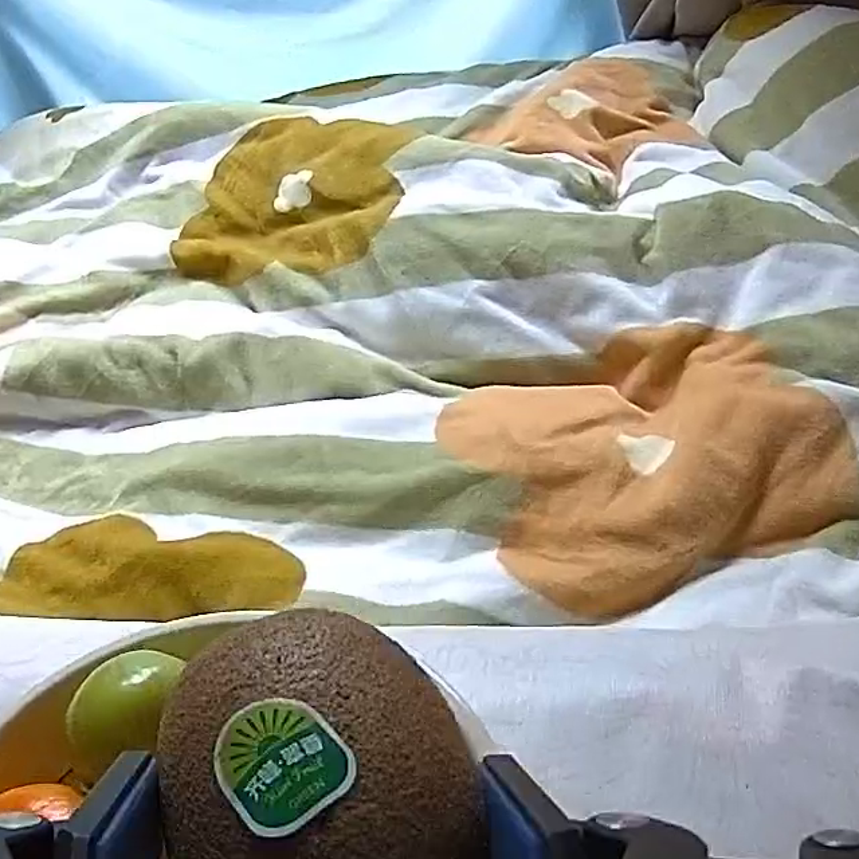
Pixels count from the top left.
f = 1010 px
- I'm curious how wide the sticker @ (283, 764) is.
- Probably around 16 mm.
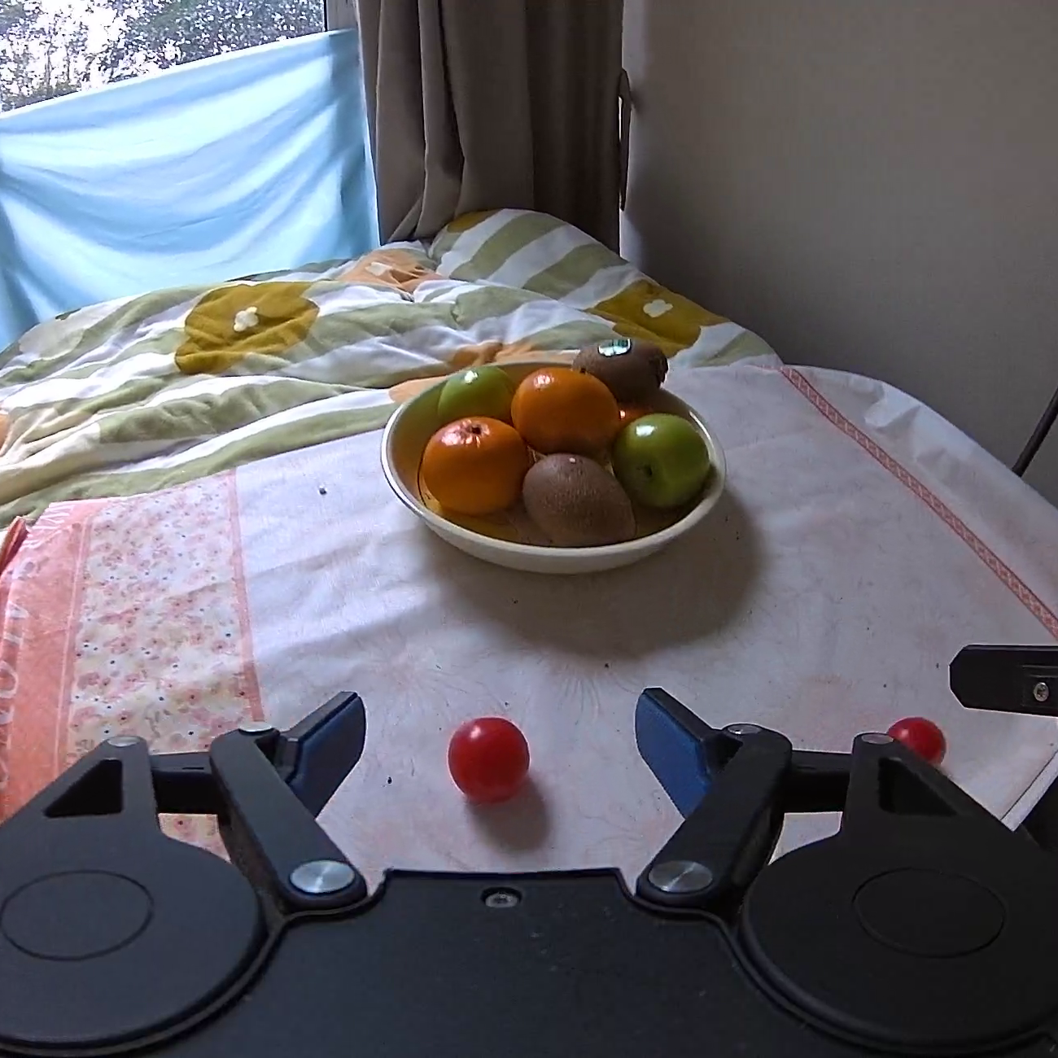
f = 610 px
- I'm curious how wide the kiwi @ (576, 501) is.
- Probably around 54 mm.
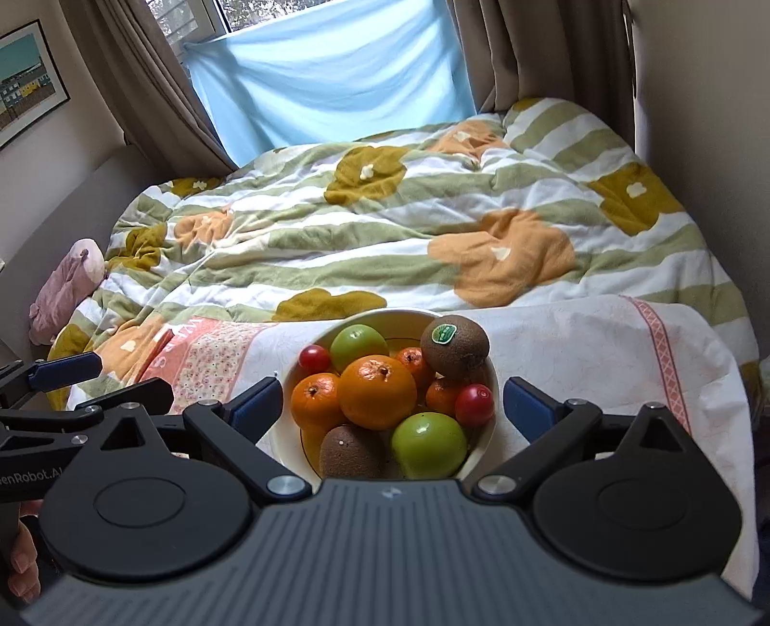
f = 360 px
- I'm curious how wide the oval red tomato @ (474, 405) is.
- Probably around 29 mm.
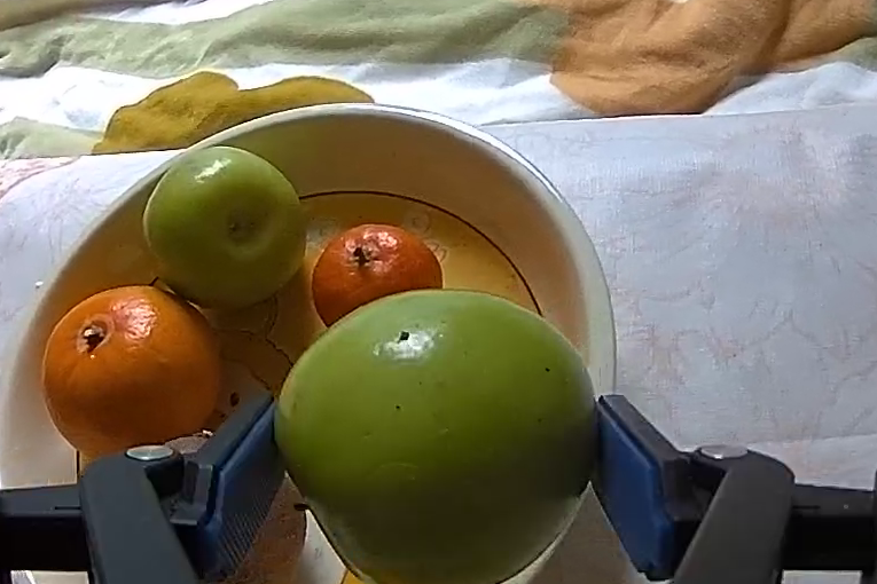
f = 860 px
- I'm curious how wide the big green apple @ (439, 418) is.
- Probably around 46 mm.
